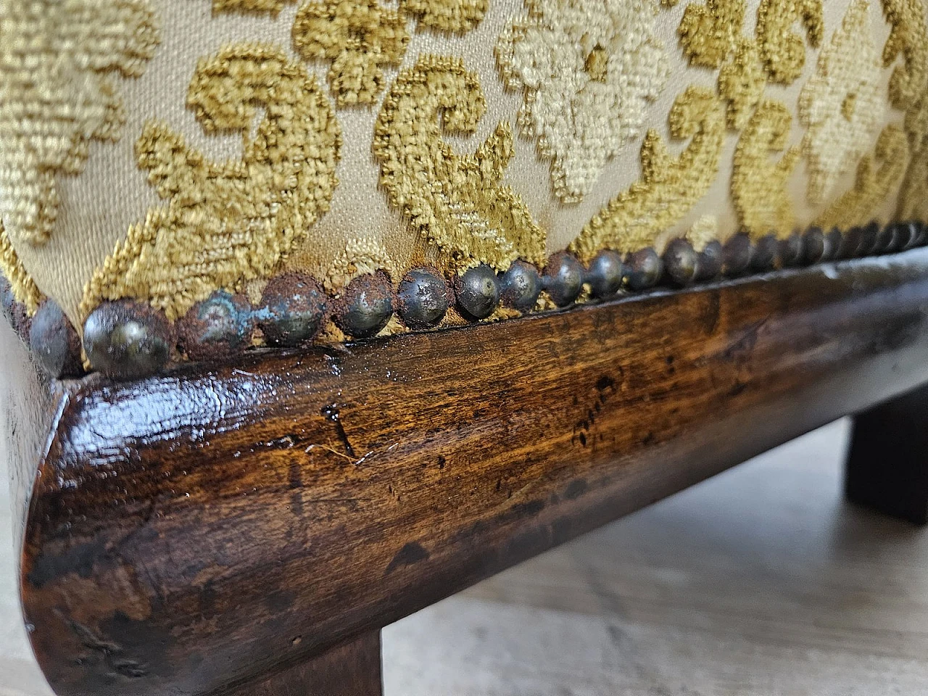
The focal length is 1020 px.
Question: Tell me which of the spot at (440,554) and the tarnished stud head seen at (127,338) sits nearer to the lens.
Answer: The tarnished stud head seen at (127,338) is closer.

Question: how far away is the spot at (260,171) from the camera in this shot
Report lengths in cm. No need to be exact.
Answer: 13 cm or so.

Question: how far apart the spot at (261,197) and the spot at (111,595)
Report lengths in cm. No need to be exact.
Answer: They're about 5 cm apart.

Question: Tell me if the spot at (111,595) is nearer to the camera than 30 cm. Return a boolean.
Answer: True

